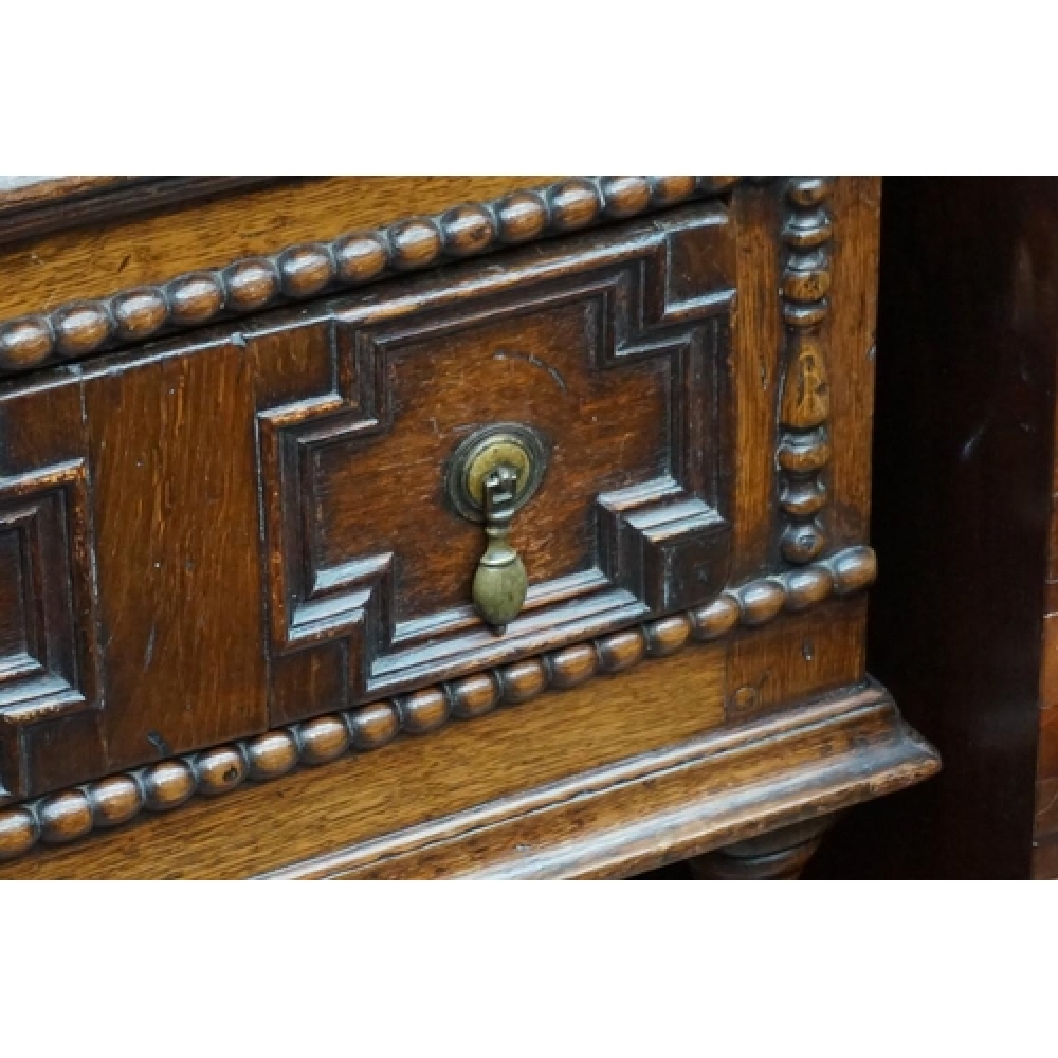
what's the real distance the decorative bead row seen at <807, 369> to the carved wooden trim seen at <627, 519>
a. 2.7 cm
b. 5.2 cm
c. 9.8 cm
c
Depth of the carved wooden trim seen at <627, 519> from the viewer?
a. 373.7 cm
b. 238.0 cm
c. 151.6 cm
c
